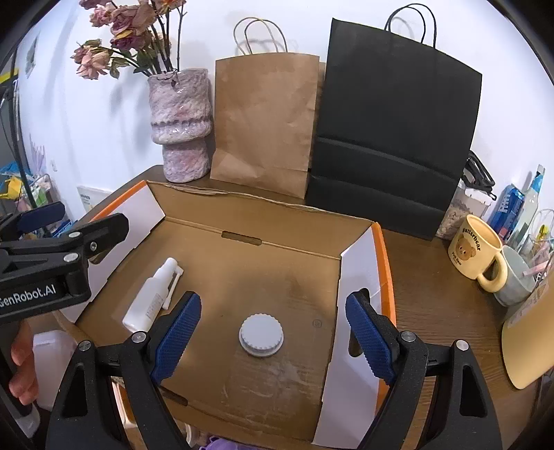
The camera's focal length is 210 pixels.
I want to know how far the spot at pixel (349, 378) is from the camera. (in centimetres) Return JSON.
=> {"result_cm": 12.7}
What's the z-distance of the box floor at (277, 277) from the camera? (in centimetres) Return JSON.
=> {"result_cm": 24.3}
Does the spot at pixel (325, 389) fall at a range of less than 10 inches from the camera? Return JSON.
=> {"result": true}
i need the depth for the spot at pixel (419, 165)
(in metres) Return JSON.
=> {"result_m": 0.257}
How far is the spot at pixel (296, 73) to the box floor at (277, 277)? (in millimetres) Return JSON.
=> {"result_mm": 317}
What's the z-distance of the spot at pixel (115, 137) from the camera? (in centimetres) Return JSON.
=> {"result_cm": 51.1}
